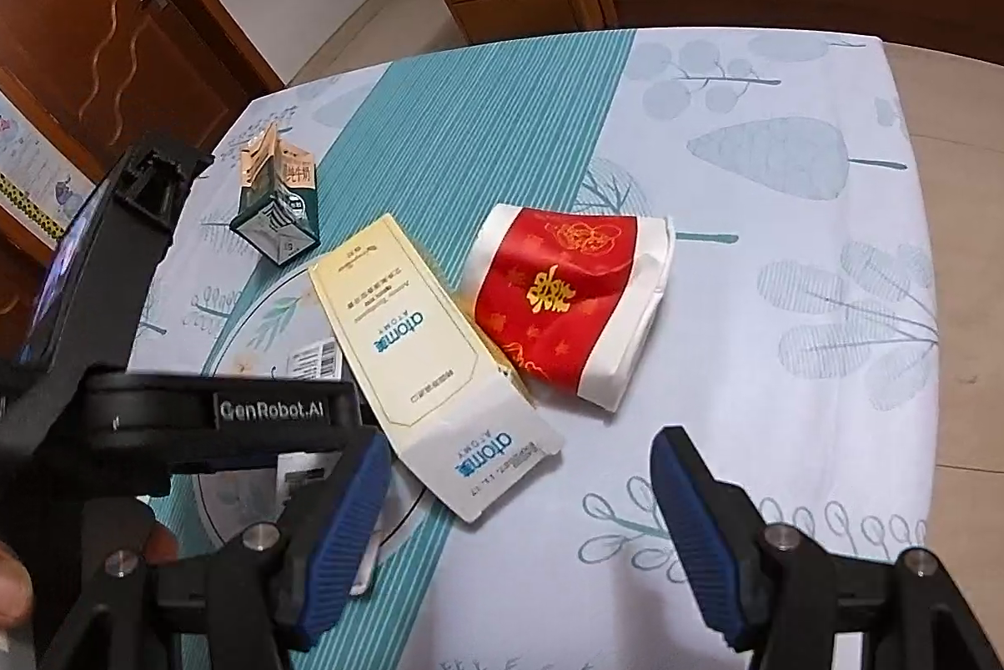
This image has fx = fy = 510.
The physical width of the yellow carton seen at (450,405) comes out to 0.049 meters.
